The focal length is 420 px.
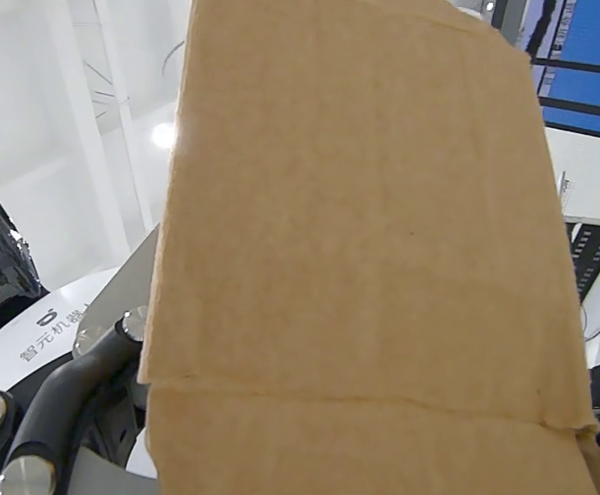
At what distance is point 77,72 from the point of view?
2636mm

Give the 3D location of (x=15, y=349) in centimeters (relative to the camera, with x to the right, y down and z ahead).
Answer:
(-24.6, 9.2, 32.9)

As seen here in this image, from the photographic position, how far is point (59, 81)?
2594 millimetres

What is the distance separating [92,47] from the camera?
8.839 ft

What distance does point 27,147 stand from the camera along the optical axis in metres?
2.687

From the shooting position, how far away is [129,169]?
3.265 m

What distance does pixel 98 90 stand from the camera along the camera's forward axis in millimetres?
2833

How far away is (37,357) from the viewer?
317 mm

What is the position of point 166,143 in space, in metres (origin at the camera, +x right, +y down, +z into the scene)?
(-1.169, -0.894, 3.439)

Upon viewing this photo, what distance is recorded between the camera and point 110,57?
2725 millimetres
